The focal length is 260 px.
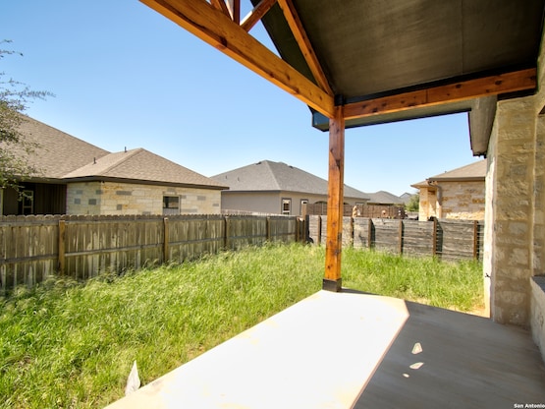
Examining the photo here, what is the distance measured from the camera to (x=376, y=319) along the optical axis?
10.5 ft

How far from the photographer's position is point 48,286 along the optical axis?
4270 mm

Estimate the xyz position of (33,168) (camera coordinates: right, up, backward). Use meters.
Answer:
(-7.36, 1.11, -8.48)

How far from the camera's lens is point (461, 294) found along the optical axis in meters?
4.43

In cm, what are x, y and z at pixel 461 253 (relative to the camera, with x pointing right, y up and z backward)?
(504, -130, -687)

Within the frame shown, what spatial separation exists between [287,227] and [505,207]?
284 inches

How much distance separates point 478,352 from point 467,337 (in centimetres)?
32

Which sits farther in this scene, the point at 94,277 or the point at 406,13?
the point at 94,277

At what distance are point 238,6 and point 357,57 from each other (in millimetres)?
1769

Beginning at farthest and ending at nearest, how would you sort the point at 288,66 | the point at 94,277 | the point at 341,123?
the point at 94,277 > the point at 341,123 > the point at 288,66

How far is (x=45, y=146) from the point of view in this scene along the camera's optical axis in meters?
11.0

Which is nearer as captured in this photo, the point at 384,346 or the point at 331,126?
the point at 384,346

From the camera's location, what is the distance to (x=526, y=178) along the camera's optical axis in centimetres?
276

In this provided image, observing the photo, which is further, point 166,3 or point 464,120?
point 464,120

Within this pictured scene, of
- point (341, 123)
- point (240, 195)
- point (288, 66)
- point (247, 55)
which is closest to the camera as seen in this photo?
point (247, 55)

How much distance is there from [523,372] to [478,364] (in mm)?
310

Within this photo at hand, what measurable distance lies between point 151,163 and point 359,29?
32.6 ft

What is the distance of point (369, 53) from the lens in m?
3.33

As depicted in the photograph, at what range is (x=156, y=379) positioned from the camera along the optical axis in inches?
89.1

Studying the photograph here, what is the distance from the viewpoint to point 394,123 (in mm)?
4671

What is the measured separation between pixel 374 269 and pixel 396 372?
4128 mm

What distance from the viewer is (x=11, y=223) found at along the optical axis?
4179 mm

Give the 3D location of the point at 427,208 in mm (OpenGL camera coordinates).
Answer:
(8325, -239, -13862)
